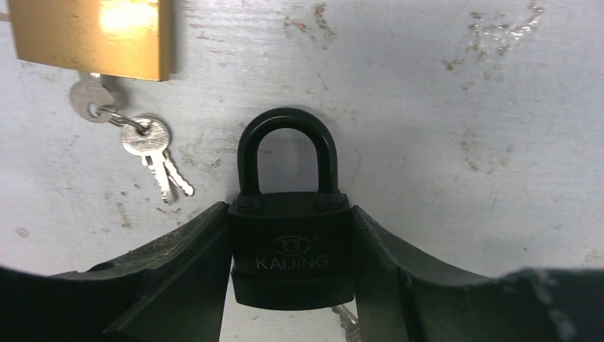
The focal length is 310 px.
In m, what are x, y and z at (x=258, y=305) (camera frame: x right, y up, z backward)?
(-0.018, -0.056, -0.131)

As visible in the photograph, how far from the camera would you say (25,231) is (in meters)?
0.17

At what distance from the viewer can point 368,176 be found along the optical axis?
5.66 inches

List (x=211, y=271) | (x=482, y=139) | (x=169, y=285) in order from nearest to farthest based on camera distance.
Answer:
(x=169, y=285) < (x=211, y=271) < (x=482, y=139)

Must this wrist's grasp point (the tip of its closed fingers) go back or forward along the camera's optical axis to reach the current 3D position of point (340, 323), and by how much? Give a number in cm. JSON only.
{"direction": "forward", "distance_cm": 3.2}

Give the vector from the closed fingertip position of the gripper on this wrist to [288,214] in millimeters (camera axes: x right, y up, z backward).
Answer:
(0, 1, 22)

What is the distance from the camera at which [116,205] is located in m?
0.16

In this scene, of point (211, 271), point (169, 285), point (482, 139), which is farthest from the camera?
point (482, 139)

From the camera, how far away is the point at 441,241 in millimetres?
156

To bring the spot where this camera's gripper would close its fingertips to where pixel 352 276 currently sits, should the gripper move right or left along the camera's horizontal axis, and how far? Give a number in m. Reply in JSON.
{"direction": "right", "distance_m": 0.027}

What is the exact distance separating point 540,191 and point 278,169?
0.12 m

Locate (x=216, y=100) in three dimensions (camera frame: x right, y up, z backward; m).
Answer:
(-0.036, 0.032, -0.134)

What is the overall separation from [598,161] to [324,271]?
13.1 centimetres

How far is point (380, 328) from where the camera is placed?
0.08 metres

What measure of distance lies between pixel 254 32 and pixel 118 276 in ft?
0.33

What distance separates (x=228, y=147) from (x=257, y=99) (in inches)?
1.03

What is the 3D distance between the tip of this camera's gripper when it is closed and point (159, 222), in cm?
7.0

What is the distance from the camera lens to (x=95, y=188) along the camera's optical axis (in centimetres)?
15.4

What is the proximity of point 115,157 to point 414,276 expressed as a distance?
0.468 feet

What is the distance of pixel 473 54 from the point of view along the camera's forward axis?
121mm

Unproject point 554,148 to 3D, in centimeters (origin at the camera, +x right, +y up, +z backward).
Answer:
(11.2, 1.2, -13.4)

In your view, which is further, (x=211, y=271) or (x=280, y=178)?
(x=280, y=178)

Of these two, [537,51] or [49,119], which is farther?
[49,119]

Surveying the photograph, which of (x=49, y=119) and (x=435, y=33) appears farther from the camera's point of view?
(x=49, y=119)

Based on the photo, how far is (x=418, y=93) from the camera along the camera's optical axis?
0.420ft

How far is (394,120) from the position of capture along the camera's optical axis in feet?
0.44

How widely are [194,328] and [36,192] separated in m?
0.13
